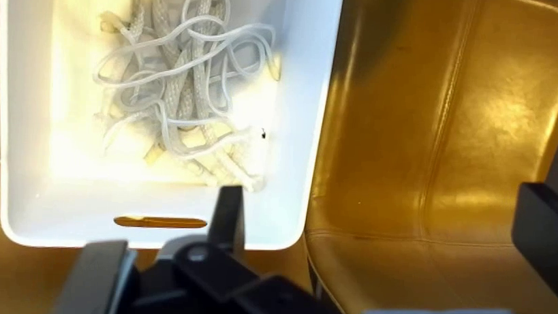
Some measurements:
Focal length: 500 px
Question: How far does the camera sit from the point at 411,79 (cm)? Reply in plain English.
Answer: In camera coordinates, the point at 411,79 has a depth of 70.4cm.

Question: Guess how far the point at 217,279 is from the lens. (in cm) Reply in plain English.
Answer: The point at 217,279 has a depth from the camera of 10.3cm.

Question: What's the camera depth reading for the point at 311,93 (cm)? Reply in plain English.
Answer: The camera's distance to the point at 311,93 comes out to 50.9cm.

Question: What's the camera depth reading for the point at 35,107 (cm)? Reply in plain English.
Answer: The estimated depth of the point at 35,107 from the camera is 53.4cm.

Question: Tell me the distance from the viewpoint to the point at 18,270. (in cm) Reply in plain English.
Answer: The camera is separated from the point at 18,270 by 55.4cm.

